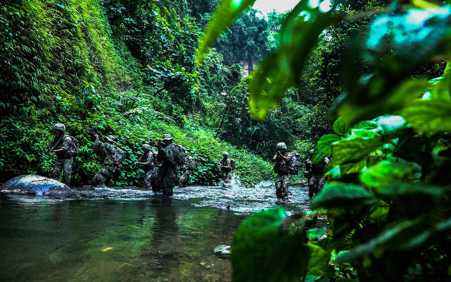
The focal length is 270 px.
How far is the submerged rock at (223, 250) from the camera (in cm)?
275.2
